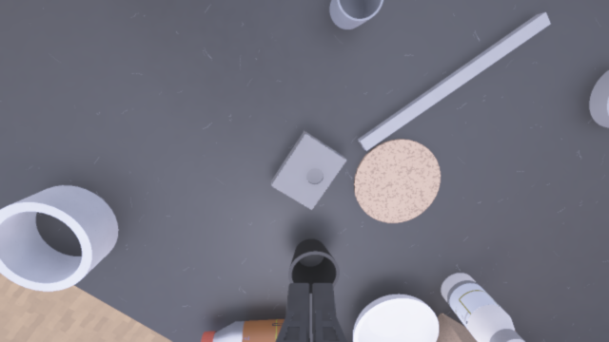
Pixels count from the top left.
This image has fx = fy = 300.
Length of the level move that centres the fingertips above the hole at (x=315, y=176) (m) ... 0.021 meters
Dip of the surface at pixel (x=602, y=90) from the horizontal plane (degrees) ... 90°
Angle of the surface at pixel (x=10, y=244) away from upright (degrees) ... 0°
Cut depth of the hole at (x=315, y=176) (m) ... 0.004 meters
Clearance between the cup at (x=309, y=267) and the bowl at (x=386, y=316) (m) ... 0.064 meters
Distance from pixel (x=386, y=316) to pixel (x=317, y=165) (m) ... 0.227 meters
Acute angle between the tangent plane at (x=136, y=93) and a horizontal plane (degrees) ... 0°
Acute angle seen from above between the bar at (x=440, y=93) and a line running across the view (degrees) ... 35°
